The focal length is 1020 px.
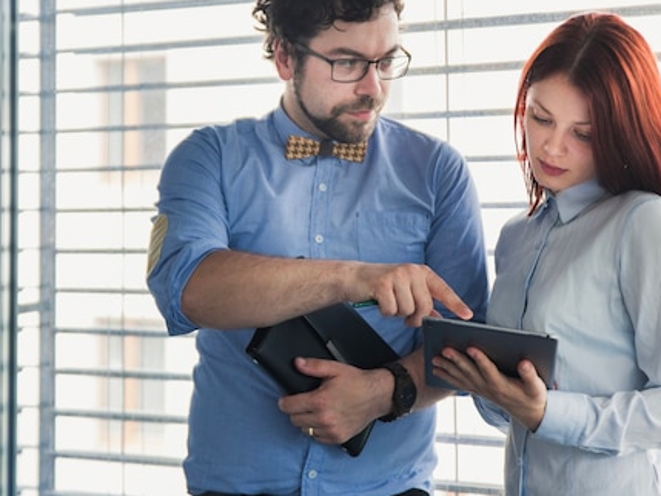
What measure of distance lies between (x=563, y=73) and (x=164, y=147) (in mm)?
1123

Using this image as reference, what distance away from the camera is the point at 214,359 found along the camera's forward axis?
6.59ft

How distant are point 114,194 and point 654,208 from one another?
55.0 inches

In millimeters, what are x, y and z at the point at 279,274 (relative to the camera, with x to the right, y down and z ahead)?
(-88, 47, 1771)

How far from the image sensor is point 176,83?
2.49 m

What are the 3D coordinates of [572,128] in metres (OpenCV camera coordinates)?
(0.40, -0.20, 1.71)

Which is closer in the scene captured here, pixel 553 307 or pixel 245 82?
pixel 553 307

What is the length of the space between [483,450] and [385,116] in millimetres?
779

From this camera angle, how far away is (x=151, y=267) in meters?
1.93

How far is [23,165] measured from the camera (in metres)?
2.62

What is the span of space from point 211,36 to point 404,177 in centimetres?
71

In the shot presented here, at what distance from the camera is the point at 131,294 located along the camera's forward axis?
2.51 m

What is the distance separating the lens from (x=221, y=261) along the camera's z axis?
5.96 feet

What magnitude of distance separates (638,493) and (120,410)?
1.37m

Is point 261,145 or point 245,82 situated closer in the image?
point 261,145

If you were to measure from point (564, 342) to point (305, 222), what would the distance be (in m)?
0.58

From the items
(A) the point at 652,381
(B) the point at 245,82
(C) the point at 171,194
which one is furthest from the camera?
(B) the point at 245,82

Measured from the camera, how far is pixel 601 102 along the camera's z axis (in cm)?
168

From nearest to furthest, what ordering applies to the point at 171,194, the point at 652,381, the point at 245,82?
the point at 652,381, the point at 171,194, the point at 245,82

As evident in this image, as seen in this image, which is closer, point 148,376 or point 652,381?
point 652,381

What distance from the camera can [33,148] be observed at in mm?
2615

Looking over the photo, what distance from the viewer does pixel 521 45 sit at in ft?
7.28

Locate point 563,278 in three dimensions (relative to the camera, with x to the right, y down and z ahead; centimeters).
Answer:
(38, 5, 166)
